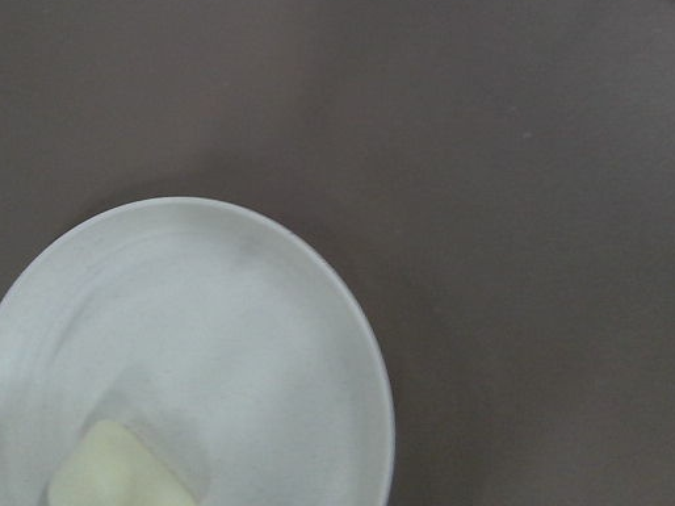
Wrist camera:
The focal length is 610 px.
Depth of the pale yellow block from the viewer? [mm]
The depth is 286 mm.
